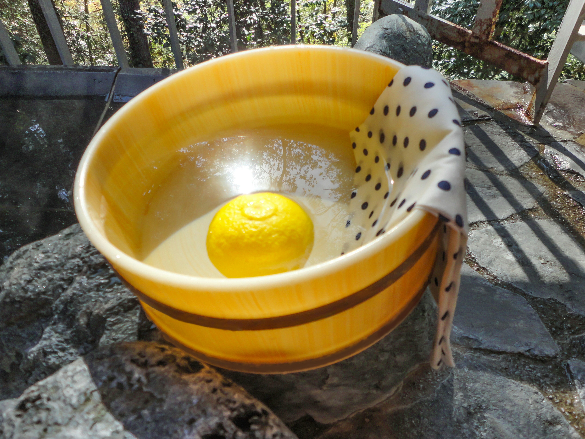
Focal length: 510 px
What is the depth value of the yellow yuzu fruit in mm? The camera is 322 millimeters from the yellow yuzu fruit.
Judging from the image, how far is the yellow yuzu fruit @ (259, 236) from the surface at (9, 354) in mm? They're about 235 millimeters apart.
distance the surface at (286, 68) and the surface at (546, 349)
Give it in mm. Approximately 319 millimeters.
Along the viewing direction, how far away is the surface at (286, 68) in mm? Roughly 424 millimeters.
Of the surface at (230, 312) and the surface at (546, 349), which is a longer way from the camera? the surface at (546, 349)
